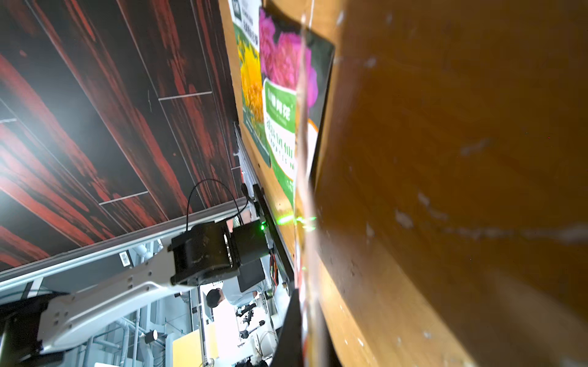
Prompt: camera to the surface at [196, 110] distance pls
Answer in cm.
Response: 49.7 cm

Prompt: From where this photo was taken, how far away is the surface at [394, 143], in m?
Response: 0.073 m

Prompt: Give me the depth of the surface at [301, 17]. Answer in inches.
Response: 4.4 in

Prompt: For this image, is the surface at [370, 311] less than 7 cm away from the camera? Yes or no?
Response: no

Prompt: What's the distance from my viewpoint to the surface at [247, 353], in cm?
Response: 258.9 cm

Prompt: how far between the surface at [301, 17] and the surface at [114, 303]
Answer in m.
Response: 0.378 m

